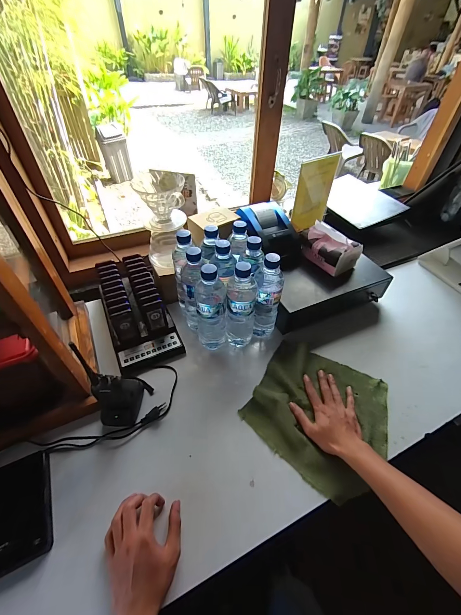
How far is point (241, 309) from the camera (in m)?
0.57
